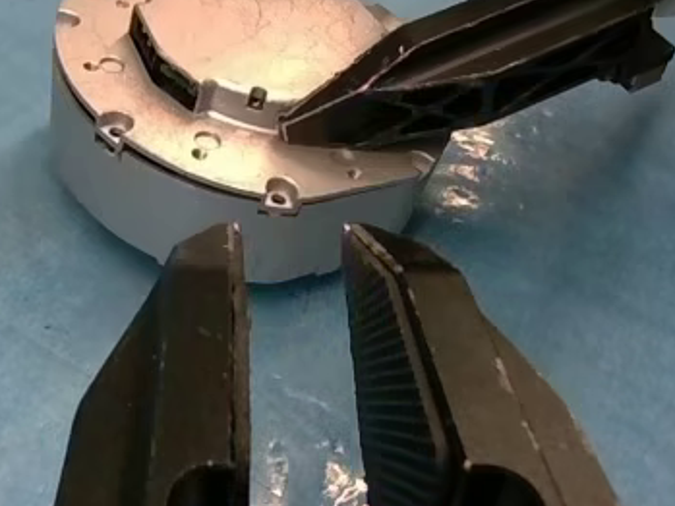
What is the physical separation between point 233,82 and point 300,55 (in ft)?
0.060

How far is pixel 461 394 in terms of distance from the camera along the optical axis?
0.070m

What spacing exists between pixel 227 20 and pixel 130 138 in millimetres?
37

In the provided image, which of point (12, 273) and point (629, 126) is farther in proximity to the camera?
point (629, 126)

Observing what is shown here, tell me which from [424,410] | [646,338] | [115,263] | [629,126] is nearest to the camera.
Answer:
[424,410]

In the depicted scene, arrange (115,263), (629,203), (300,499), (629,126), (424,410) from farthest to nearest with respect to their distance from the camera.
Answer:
(629,126) > (629,203) > (115,263) > (300,499) > (424,410)

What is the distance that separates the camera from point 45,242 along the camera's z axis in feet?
0.530

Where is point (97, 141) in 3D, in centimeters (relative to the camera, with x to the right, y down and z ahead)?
(-4.8, -2.2, 14.6)

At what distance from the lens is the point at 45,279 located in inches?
6.09

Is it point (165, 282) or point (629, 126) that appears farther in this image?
point (629, 126)

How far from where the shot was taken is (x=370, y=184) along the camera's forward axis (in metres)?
0.152

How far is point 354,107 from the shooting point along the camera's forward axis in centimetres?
14.6

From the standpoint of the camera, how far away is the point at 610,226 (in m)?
0.216

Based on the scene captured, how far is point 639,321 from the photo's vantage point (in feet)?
0.633

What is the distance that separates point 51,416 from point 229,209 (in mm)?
50

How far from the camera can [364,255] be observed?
0.311 ft

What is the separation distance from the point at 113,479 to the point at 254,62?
0.108 metres

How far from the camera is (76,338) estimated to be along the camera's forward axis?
14.8 centimetres

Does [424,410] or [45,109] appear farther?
[45,109]

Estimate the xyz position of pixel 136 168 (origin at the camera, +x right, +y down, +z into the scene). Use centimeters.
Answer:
(-3.9, -1.6, 14.4)

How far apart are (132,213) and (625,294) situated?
0.121 metres

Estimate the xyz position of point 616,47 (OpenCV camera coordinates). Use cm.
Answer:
(5.5, -4.1, 15.6)

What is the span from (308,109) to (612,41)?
0.201ft
